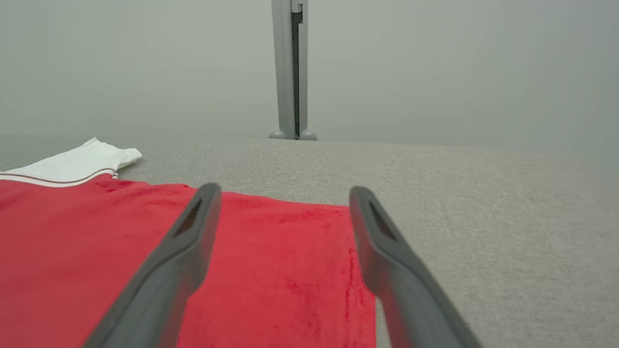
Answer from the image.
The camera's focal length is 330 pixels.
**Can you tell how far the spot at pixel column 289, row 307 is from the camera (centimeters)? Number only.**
20.8

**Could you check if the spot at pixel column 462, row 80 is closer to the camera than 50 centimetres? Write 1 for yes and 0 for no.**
0

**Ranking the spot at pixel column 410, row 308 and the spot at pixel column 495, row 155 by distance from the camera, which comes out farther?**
spot at pixel column 495, row 155

